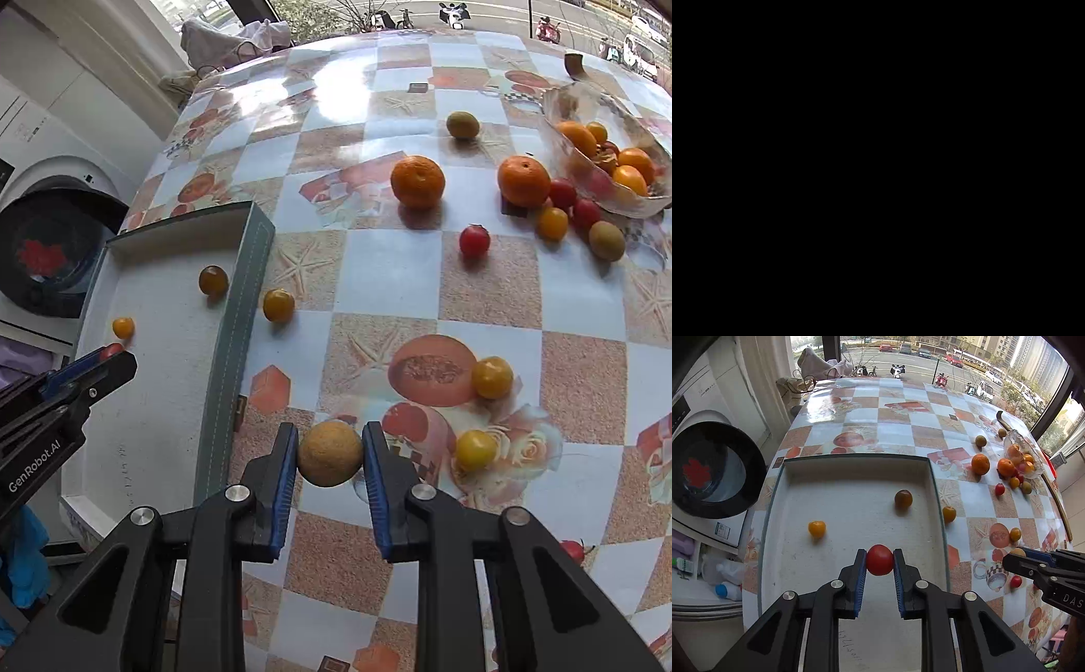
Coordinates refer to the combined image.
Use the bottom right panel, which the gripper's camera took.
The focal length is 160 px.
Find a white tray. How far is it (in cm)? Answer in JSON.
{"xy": [858, 460], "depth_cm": 20.6}
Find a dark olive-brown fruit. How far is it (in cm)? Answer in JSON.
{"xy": [903, 499], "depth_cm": 19.2}
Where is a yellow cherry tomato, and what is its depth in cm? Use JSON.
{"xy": [817, 528], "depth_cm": 17.0}
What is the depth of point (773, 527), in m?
0.171
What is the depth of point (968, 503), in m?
0.217
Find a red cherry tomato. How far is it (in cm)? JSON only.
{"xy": [880, 560], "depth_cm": 10.8}
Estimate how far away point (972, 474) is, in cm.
24.0
